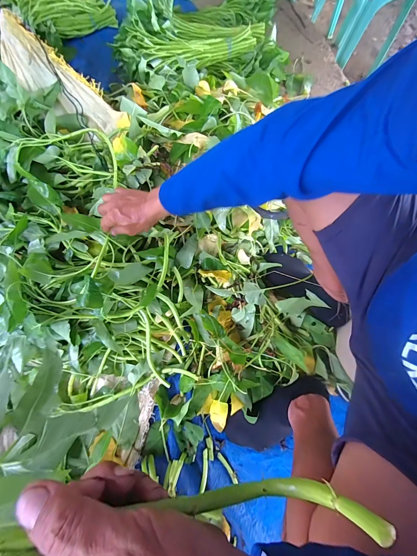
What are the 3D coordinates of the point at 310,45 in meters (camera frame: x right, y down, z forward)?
(0.453, -1.051, 1.123)

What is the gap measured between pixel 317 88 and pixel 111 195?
1000 mm

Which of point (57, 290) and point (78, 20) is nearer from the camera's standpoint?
point (57, 290)

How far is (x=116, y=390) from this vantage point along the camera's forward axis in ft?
2.19

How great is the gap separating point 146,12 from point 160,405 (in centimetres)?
126.8

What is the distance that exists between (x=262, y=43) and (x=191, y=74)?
1.292 ft

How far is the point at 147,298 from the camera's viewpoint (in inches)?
23.97

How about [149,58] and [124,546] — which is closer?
[124,546]

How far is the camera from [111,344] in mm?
609

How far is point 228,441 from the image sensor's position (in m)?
0.66

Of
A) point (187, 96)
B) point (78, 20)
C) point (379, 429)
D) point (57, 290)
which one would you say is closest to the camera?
point (379, 429)

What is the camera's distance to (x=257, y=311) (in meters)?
0.69

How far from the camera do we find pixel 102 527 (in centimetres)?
15.0

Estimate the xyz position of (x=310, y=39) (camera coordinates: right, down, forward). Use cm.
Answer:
(45.9, -109.2, 113.6)

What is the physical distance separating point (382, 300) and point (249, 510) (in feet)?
1.78

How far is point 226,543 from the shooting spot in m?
0.19

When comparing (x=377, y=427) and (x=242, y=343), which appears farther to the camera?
(x=242, y=343)

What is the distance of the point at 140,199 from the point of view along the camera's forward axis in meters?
0.50

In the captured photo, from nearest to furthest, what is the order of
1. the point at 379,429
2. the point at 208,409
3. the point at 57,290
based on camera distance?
1. the point at 379,429
2. the point at 57,290
3. the point at 208,409

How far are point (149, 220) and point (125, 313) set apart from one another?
240 mm

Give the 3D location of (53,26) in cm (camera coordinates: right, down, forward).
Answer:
(-64.2, -103.9, 93.9)

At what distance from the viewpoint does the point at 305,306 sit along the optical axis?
677mm

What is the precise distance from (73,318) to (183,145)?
524 mm
